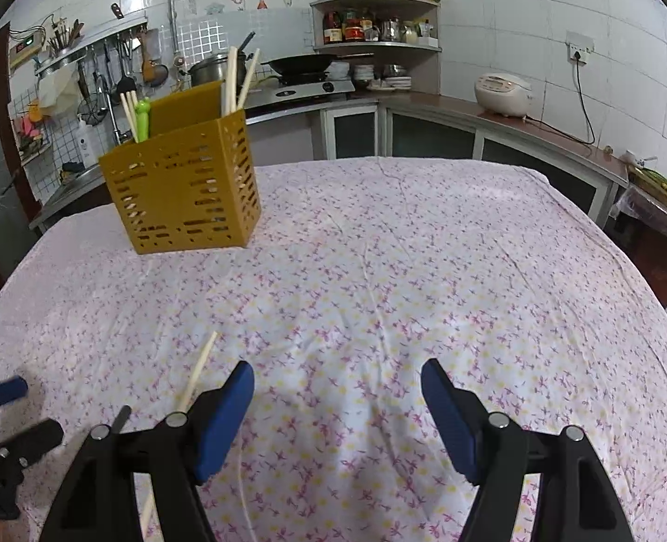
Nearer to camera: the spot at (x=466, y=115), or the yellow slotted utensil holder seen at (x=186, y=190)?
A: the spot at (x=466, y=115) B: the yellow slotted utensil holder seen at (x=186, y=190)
B: the yellow slotted utensil holder seen at (x=186, y=190)
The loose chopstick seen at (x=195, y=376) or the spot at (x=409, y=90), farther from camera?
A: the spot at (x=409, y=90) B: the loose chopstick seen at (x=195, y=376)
A: the spot at (x=409, y=90)
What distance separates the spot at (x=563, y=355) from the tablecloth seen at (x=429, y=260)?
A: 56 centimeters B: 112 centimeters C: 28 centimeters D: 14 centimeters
D: 14 centimeters
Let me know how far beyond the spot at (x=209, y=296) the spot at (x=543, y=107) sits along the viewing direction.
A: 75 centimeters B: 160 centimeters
A: 75 centimeters
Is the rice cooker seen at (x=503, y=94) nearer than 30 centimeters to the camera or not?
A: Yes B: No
B: No
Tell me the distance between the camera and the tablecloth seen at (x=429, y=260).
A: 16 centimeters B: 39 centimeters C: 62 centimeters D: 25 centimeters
D: 25 centimeters
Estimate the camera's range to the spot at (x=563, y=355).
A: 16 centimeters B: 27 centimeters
A: 16 centimeters
